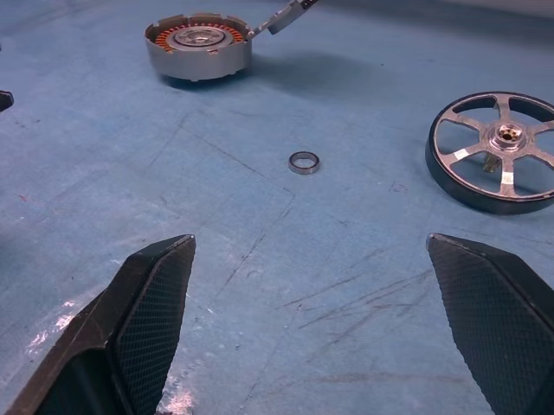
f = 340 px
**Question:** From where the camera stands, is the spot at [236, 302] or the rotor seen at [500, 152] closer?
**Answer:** the spot at [236, 302]

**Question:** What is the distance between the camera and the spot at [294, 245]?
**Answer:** 19.4 cm

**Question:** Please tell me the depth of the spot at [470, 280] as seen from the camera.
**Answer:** 8.2 cm

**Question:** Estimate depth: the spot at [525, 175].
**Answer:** 23.3 cm

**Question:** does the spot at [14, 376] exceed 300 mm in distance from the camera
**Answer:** no

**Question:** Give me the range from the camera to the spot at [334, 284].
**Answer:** 17.7 cm

